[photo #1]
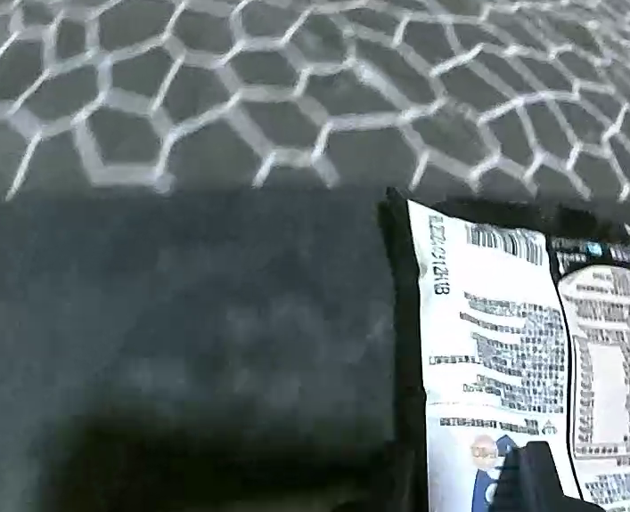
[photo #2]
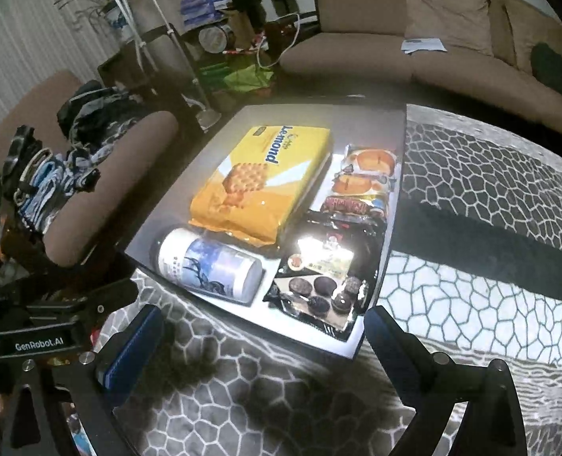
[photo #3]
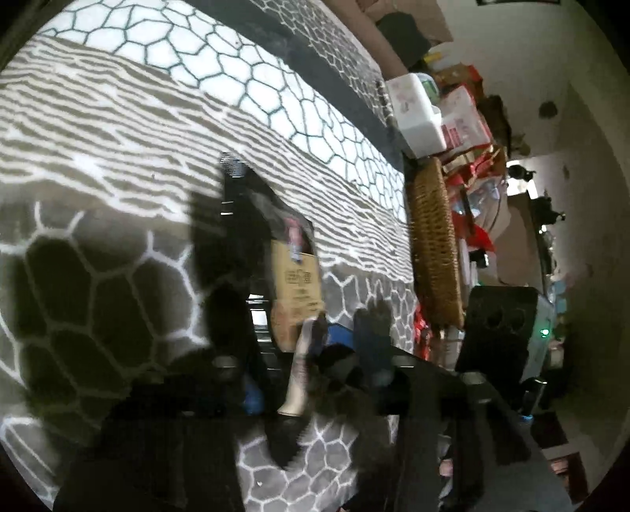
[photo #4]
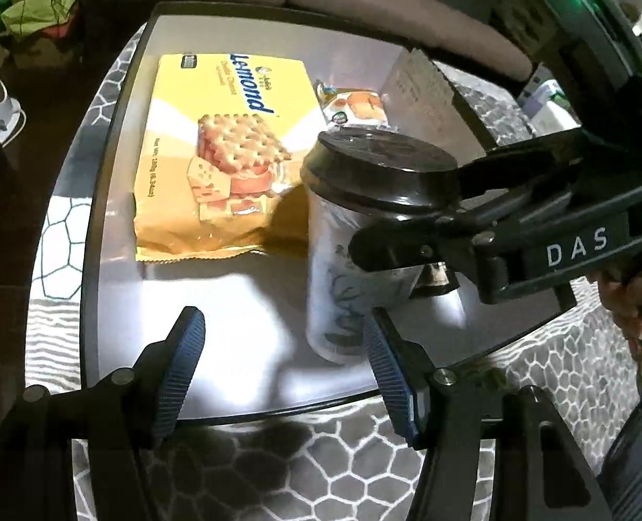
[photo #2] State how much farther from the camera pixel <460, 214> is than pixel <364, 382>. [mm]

82 mm

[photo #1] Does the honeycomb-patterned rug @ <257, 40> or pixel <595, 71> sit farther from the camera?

pixel <595, 71>

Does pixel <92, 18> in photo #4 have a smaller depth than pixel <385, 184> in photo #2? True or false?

false

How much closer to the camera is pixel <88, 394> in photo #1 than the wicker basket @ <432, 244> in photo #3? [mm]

206 mm

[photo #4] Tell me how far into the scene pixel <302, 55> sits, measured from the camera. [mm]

301 mm

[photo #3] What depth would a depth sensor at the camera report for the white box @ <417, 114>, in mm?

367 mm

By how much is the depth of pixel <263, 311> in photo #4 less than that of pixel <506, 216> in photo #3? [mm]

914 mm

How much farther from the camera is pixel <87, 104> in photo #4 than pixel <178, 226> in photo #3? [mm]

633 mm

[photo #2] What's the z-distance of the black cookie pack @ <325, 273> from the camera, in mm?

262 mm

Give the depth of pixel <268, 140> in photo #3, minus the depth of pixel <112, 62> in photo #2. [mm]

-714 mm

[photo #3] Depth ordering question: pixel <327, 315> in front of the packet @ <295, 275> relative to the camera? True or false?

false

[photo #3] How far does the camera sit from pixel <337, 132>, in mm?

234 mm

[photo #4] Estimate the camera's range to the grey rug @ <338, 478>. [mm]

194 mm

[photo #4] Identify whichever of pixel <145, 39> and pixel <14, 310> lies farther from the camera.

pixel <14, 310>

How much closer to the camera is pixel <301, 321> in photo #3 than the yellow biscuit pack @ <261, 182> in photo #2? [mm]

203 mm

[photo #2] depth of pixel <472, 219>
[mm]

280 mm

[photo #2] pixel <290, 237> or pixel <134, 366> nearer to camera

pixel <134, 366>

